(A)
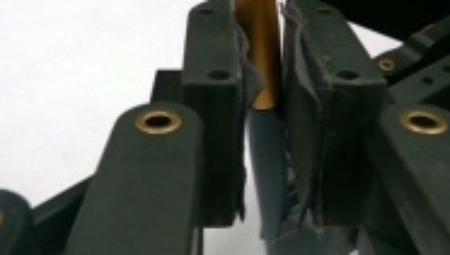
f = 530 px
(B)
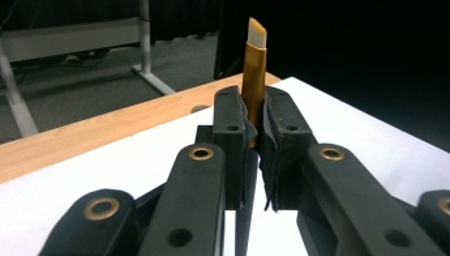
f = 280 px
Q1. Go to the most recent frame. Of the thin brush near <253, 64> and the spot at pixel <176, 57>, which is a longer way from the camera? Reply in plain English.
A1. The spot at pixel <176, 57>, by depth.

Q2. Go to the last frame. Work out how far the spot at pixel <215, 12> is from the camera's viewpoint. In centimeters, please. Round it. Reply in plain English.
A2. That's 267 cm.

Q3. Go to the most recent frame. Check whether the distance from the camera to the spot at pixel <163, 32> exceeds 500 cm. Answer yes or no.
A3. No

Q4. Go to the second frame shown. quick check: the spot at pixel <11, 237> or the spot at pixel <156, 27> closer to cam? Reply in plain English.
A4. The spot at pixel <11, 237> is closest.

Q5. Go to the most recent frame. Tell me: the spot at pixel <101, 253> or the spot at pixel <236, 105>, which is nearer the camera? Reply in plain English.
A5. The spot at pixel <101, 253>.

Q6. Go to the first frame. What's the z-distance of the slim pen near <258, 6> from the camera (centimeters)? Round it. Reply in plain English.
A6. 10 cm, roughly.

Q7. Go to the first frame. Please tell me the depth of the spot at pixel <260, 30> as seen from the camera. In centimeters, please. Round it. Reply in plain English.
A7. It's 10 cm away.

